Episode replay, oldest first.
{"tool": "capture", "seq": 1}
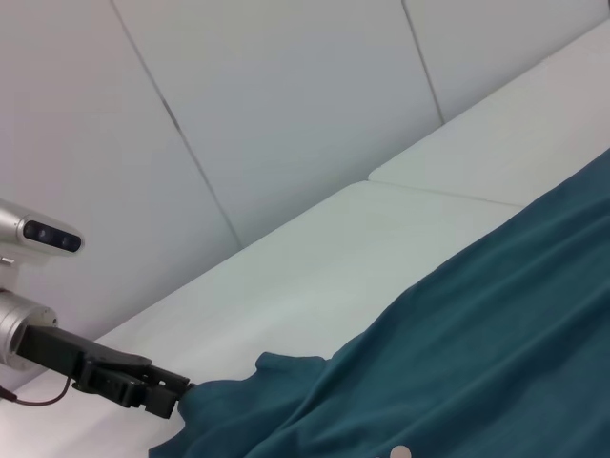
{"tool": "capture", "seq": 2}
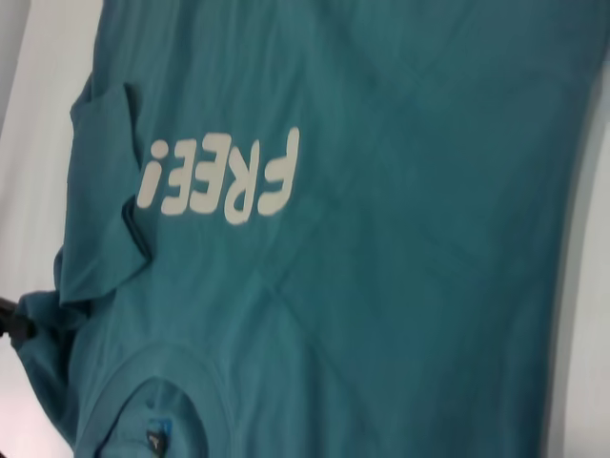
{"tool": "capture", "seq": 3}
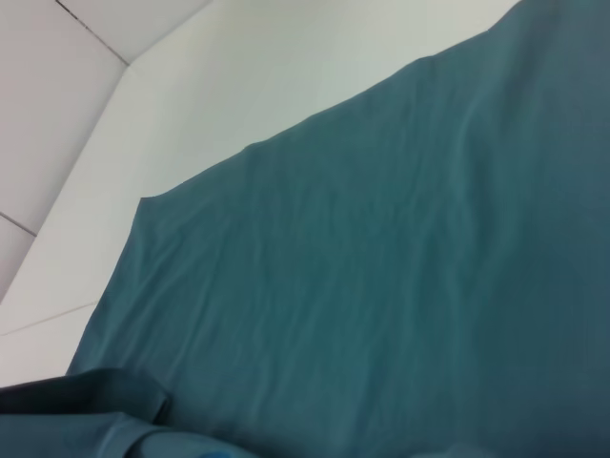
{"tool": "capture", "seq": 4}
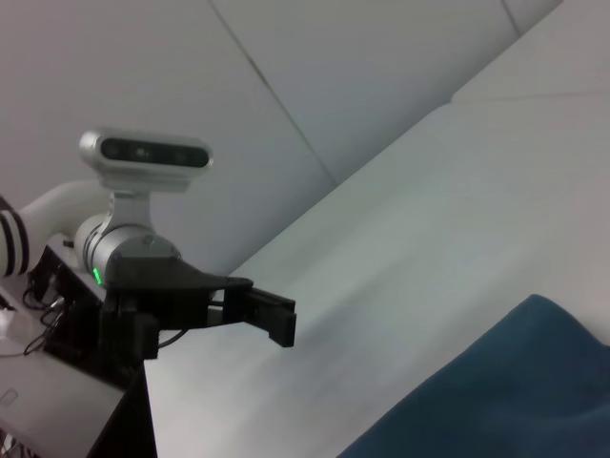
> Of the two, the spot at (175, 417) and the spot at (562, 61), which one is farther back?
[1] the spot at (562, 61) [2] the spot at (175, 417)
1
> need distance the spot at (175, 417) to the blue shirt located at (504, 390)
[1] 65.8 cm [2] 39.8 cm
2
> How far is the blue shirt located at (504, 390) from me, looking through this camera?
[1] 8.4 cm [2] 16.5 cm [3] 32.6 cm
3
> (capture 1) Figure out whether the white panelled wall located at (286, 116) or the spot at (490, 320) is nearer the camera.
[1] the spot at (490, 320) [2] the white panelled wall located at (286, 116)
1
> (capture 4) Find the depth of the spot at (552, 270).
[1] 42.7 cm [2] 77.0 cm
1
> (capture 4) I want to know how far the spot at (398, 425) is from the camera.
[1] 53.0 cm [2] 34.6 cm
2
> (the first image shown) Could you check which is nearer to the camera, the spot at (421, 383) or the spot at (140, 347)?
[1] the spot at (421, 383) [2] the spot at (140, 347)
1
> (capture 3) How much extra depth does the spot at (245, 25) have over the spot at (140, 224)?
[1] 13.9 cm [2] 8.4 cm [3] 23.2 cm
1
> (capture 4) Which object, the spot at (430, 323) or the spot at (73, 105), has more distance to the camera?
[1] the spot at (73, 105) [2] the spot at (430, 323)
1
